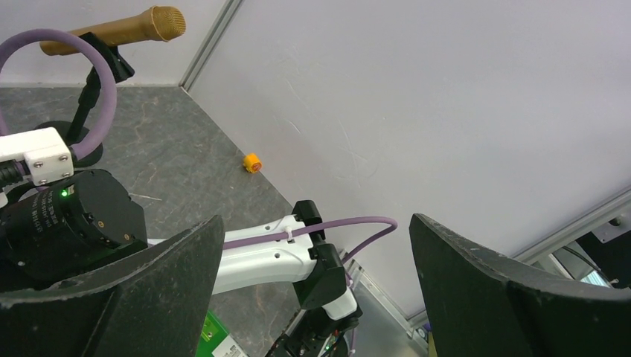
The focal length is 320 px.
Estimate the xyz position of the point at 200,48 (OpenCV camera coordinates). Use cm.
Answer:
(-36.2, -39.5, 96.4)

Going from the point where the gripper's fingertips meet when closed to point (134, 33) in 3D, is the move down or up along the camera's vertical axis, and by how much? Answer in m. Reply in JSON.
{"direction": "up", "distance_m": 0.235}

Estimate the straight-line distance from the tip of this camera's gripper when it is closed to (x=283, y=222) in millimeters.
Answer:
214

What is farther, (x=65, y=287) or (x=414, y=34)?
(x=414, y=34)

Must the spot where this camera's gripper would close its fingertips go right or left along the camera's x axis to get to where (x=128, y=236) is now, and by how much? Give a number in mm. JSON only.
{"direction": "left", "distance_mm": 128}

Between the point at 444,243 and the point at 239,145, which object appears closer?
the point at 444,243

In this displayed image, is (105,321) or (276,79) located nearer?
(105,321)

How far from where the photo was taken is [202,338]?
1.734ft

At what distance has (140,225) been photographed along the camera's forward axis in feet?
0.772

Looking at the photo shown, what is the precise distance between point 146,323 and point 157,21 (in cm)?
50.0

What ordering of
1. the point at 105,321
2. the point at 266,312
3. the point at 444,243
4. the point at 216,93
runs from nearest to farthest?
the point at 105,321, the point at 444,243, the point at 266,312, the point at 216,93

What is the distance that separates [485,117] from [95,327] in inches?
33.21

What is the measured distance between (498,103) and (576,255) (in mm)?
476

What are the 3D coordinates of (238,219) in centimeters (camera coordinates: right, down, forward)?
(-19.9, 9.5, 77.9)

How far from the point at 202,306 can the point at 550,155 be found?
0.847m

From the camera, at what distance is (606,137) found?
690 mm

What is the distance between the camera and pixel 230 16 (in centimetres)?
91.6

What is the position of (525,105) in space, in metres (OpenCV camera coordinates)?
(0.467, -0.170, 0.726)

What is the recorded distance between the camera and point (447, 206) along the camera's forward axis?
0.846 metres

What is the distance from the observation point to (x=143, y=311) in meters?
0.080

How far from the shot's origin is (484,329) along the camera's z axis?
0.082 m

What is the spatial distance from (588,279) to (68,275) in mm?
1101

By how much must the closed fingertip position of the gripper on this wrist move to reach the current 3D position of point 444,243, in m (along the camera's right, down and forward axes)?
(0.043, 0.003, -0.042)

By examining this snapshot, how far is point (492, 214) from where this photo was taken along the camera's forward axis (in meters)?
0.811

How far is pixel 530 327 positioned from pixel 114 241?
0.727 ft

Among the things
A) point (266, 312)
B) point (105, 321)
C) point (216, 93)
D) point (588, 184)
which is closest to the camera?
point (105, 321)

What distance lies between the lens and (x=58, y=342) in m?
0.056
